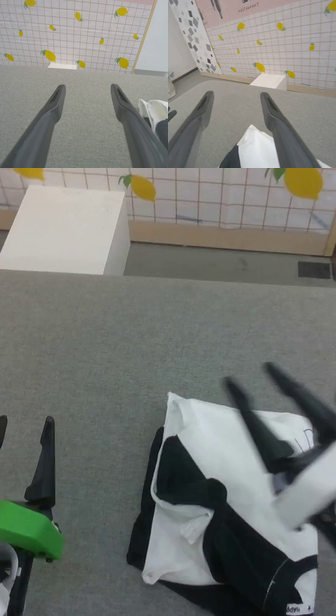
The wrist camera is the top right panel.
Input: How far is pixel x=218, y=28 away from the pink poster near x=232, y=7? Roughly is fine. Don't use digits.
Output: Twenty-five centimetres
Input: What's the distance to the pink poster near x=232, y=7 from the camera position? Roughly is fine. Don't use digits.
Output: Eighty-four centimetres
Input: Work out how far pixel x=326, y=56 is from the camera's viewpoint. Roughly is fine. Don't use digits.
Output: Seventy-two centimetres
